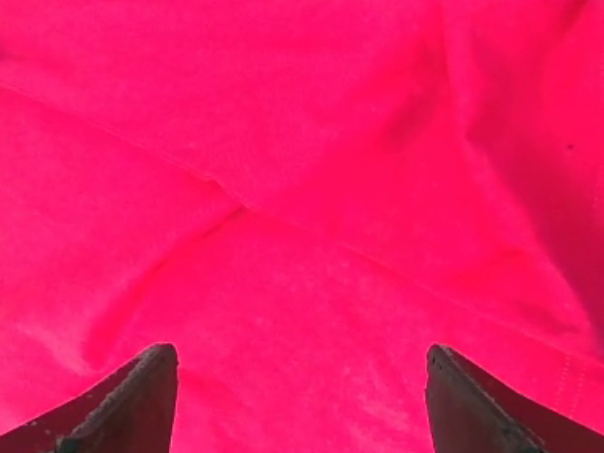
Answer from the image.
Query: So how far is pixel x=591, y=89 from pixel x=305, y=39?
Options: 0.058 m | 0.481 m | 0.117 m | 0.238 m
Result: 0.117 m
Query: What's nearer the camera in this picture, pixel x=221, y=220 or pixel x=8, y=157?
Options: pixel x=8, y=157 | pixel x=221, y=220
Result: pixel x=221, y=220
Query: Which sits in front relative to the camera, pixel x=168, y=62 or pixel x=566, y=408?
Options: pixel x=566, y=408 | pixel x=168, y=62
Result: pixel x=566, y=408
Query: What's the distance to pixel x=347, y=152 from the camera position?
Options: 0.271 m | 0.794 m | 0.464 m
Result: 0.271 m
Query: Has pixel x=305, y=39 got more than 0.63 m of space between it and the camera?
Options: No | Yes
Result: No
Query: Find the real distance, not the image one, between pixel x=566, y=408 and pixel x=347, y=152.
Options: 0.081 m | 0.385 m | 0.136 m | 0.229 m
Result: 0.136 m
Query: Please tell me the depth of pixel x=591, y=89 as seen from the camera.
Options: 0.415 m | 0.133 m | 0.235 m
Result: 0.235 m
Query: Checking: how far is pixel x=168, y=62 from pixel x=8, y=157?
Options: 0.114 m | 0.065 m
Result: 0.114 m
